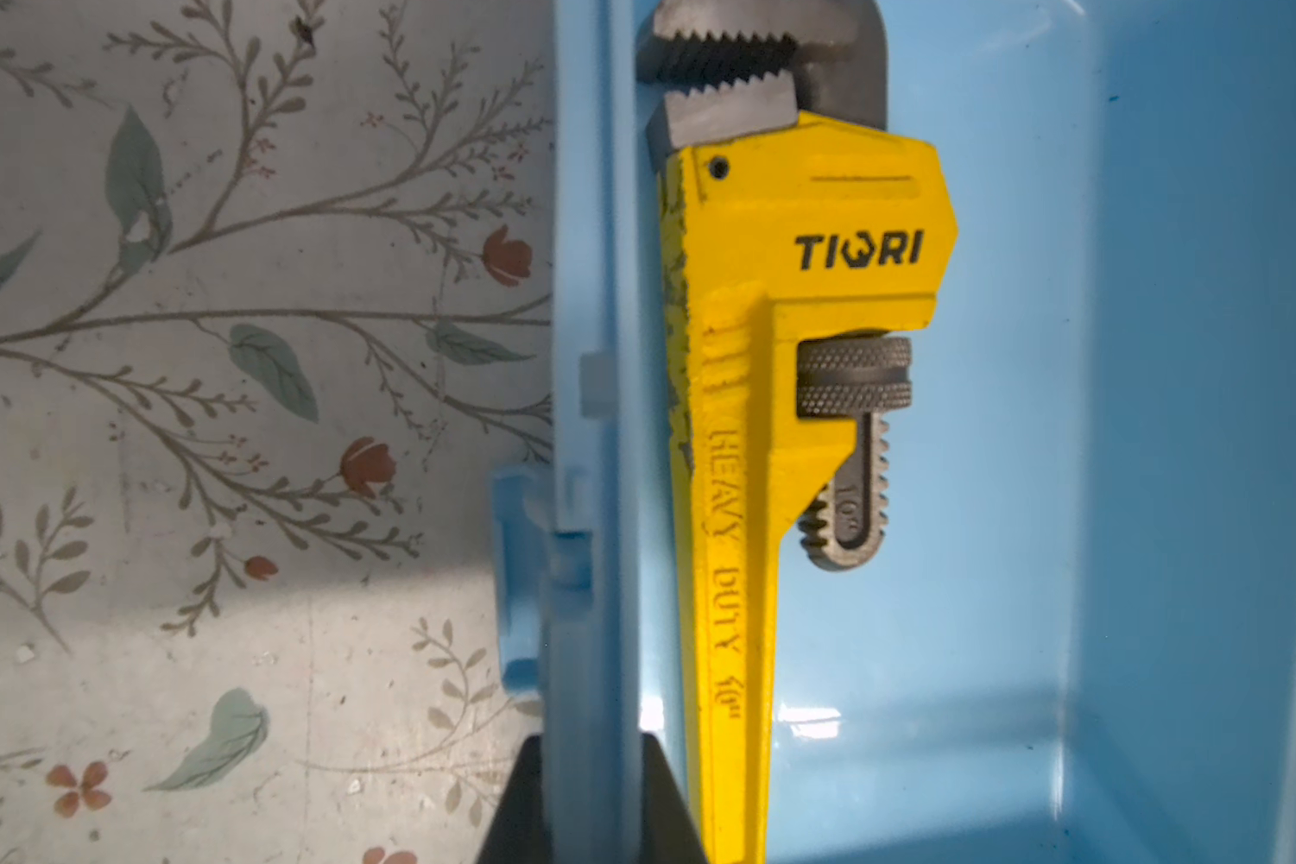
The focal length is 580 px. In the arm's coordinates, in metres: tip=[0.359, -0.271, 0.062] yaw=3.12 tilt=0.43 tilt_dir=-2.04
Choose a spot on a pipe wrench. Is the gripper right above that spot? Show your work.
Pipe wrench: pixel (808, 217)
Going straight down, the gripper lands at: (583, 773)
Offset right in the image: about 0.041 m
Offset up in the image: about 0.086 m
Image right, in the arm's axes = (cos(yaw), sin(yaw)) = (cos(3.12), sin(3.12)) = (-1.000, 0.022)
Image up, in the arm's axes = (-sin(yaw), cos(yaw)) = (-0.022, -1.000)
Move = offset right * image right + offset up * image up = 0.041 * (-1.000, 0.022) + 0.086 * (-0.022, -1.000) = (-0.043, -0.085) m
Goal = tip + move = (0.359, -0.271) + (-0.043, -0.085) = (0.316, -0.356) m
Length of the move = sqrt((-0.043)^2 + (-0.085)^2) = 0.095 m
Lined up (within 0.02 m)? 0.095 >= 0.02, so no
